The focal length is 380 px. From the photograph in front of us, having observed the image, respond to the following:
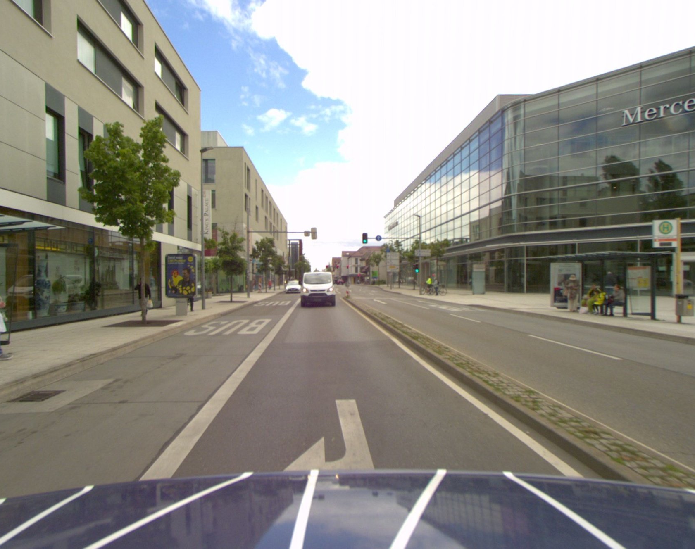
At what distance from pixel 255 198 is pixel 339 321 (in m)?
39.0

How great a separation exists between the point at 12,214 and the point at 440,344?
38.8 ft

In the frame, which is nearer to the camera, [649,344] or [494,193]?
[649,344]

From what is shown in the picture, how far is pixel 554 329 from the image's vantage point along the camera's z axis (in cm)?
1129

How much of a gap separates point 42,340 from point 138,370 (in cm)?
462

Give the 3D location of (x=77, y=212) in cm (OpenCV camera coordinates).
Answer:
(-950, -215, 1239)

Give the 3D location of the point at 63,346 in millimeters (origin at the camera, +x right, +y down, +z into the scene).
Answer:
(-6804, 1708, 8329)

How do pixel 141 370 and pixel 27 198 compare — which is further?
pixel 27 198

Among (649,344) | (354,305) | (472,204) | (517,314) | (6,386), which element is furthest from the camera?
(472,204)

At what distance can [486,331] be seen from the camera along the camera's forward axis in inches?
421

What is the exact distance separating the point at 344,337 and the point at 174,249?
15425 millimetres

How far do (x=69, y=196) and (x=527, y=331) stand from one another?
15.0m

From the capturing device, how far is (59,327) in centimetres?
1151

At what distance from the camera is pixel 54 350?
7.87 m

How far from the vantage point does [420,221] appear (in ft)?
125

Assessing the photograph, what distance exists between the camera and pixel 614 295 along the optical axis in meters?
15.5

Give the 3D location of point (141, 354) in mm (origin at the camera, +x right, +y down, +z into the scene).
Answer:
(-4810, 1864, 8291)

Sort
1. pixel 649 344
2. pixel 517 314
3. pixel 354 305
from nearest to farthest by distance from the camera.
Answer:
pixel 649 344
pixel 517 314
pixel 354 305

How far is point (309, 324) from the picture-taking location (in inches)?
523

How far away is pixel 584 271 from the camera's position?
1793cm

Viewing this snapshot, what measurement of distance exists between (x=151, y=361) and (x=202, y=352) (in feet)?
3.72

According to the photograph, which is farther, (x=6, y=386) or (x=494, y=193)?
(x=494, y=193)

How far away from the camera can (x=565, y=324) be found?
12.3 metres
